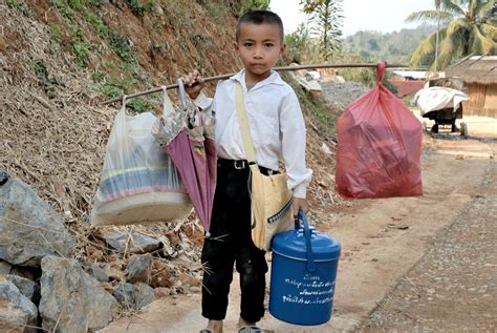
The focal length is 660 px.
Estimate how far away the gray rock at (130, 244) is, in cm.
464.5
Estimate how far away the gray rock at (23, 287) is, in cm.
351.4
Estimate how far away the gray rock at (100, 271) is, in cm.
414.3
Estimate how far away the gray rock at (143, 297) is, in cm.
415.2
